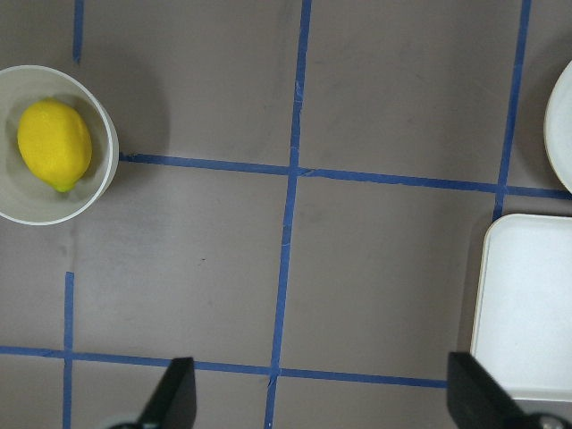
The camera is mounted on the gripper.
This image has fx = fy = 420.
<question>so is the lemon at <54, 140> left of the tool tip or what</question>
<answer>yes</answer>
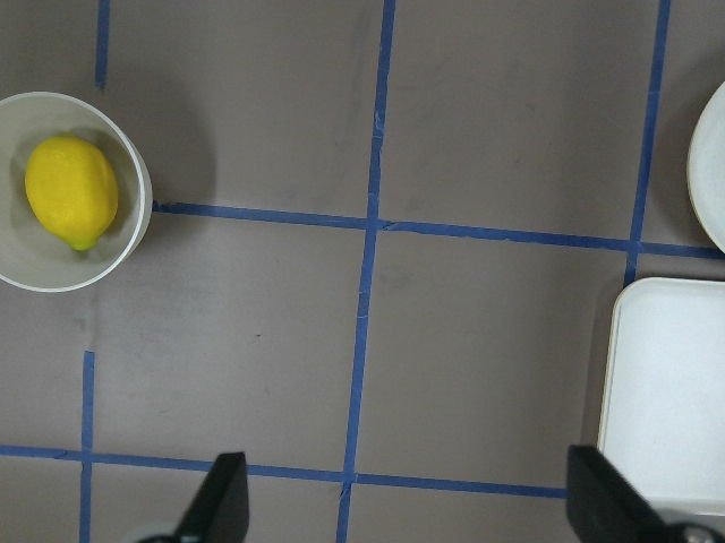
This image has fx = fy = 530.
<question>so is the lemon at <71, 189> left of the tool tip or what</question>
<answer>yes</answer>
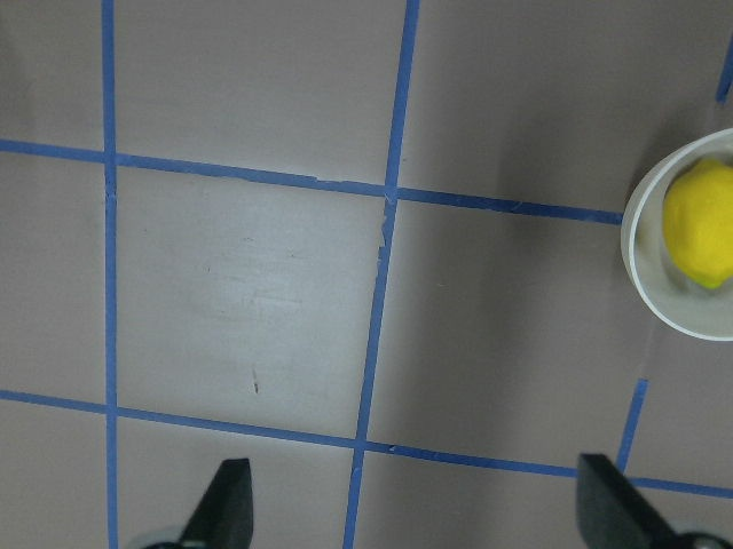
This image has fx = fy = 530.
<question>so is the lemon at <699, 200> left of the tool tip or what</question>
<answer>no</answer>
